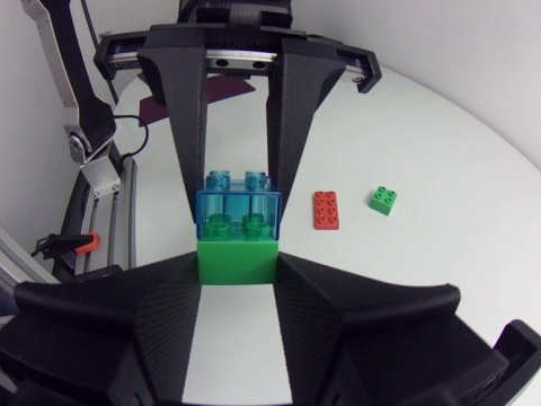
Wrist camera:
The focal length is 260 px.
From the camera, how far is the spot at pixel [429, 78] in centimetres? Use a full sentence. Relative to the camera, the spot at pixel [429, 78] sits at a depth of 65.0 centimetres.
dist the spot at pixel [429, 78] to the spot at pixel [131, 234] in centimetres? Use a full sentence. The distance separating the spot at pixel [429, 78] and the spot at pixel [131, 234] is roughly 91.6 centimetres.
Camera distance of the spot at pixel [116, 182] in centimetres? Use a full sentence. From where the picture was taken, the spot at pixel [116, 182] is about 37.5 centimetres away.
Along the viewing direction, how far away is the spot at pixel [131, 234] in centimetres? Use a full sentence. The camera sees the spot at pixel [131, 234] at a depth of 32.9 centimetres.
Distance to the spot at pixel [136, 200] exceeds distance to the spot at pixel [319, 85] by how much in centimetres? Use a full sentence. In this image, the spot at pixel [136, 200] is behind the spot at pixel [319, 85] by roughly 30.1 centimetres.
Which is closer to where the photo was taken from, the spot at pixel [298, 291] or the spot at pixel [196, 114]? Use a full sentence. Of the spot at pixel [298, 291] and the spot at pixel [196, 114], nearest the camera position is the spot at pixel [298, 291].
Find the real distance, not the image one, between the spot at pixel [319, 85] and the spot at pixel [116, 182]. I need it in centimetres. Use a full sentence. The 3D distance between the spot at pixel [319, 85] and the spot at pixel [116, 182] comes to 38.9 centimetres.
